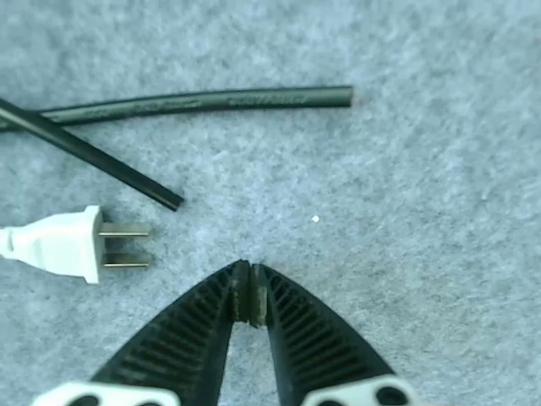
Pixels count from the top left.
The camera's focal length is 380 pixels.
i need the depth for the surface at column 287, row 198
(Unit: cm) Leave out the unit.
11.7
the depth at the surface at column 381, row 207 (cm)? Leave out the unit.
11.9
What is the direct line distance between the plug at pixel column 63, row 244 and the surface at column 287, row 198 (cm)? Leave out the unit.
6.8
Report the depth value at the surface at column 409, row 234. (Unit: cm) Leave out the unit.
12.4
